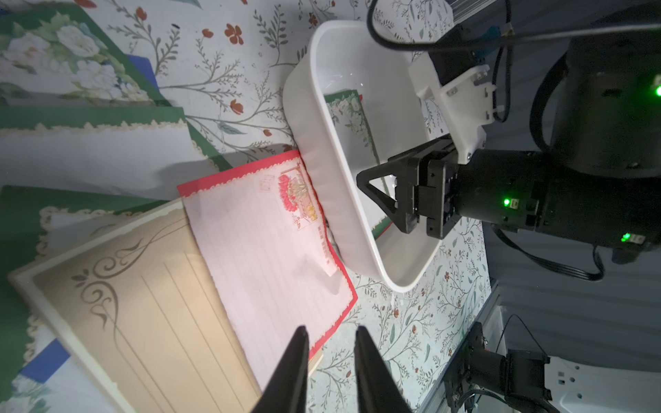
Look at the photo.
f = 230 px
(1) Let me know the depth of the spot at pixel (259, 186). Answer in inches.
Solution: 7.6 in
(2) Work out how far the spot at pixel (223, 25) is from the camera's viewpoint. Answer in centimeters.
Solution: 19.4 cm
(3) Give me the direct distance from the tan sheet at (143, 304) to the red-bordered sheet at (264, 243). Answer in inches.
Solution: 3.2 in
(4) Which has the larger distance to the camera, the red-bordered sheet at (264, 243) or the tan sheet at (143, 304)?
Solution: The red-bordered sheet
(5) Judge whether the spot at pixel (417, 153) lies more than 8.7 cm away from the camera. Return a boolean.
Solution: True
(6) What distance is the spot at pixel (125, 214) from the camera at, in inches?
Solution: 5.2 in
